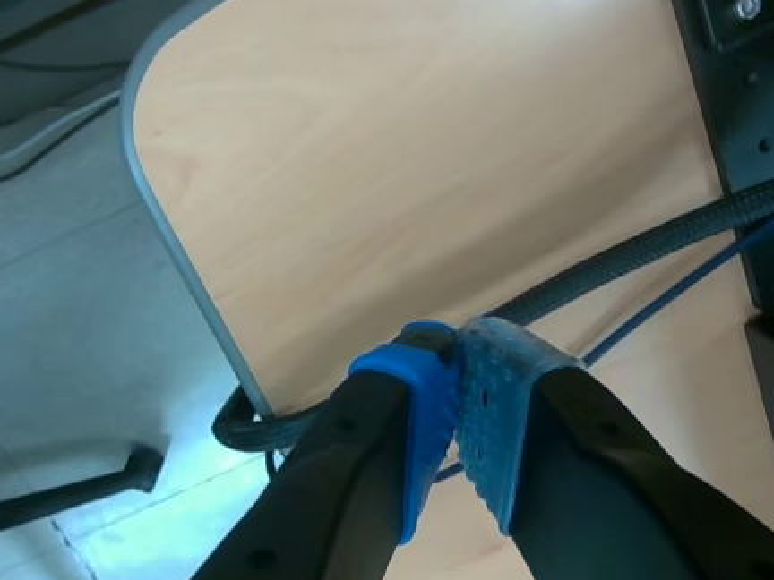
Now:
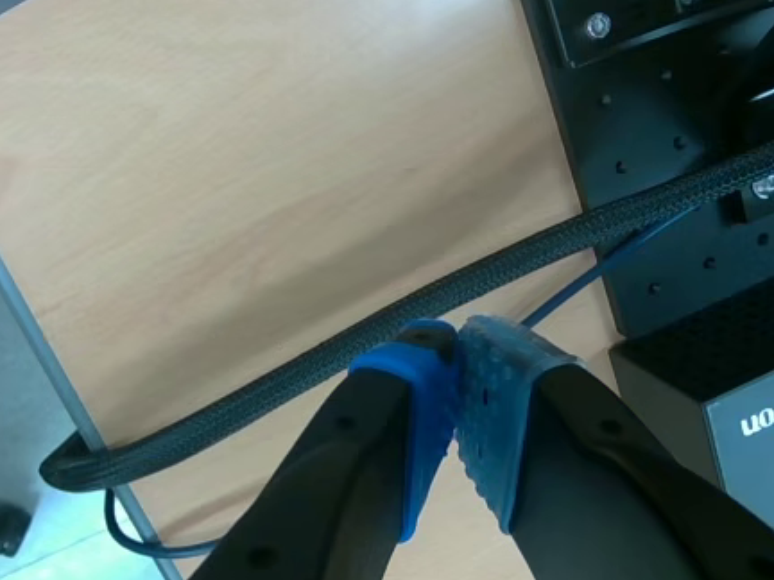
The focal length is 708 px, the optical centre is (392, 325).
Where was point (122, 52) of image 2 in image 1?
[288, 57]
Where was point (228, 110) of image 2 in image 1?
[383, 105]
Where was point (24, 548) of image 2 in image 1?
[158, 485]
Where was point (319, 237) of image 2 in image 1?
[466, 221]
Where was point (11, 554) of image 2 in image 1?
[148, 490]
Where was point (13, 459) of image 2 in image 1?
[146, 405]
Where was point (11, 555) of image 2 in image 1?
[148, 492]
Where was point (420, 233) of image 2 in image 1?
[561, 215]
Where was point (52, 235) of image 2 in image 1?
[227, 226]
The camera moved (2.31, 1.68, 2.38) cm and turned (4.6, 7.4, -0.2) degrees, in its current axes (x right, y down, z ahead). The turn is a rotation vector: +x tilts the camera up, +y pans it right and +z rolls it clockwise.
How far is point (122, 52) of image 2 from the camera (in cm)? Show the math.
Same point in image 1: (288, 57)
Lens distortion: small
Corrected for the turn = (288, 57) rotated by (-4.6, -7.4, 0.2) degrees = (197, 113)
Parallax in x = 197 - 122 = 75 px
Pixels from centre = 197 - 392 = -195 px
Depth = (focal length * move right - pixels from centre * move ahead) / parallax = (708 * 2.31 - (-195) * 2.38) / 75 = (1635.48 - (-464.1)) / 75 = 2099.58 / 75 = 28.0 cm
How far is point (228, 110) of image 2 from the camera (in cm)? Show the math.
Same point in image 1: (383, 105)
Lens distortion: small
Corrected for the turn = (383, 105) rotated by (-4.6, -7.4, 0.2) degrees = (293, 164)
Parallax in x = 293 - 228 = 65 px
Pixels from centre = 293 - 392 = -99 px
Depth = (focal length * move right - pixels from centre * move ahead) / parallax = (708 * 2.31 - (-99) * 2.38) / 65 = (1635.48 - (-235.62)) / 65 = 1871.1 / 65 = 28.8 cm
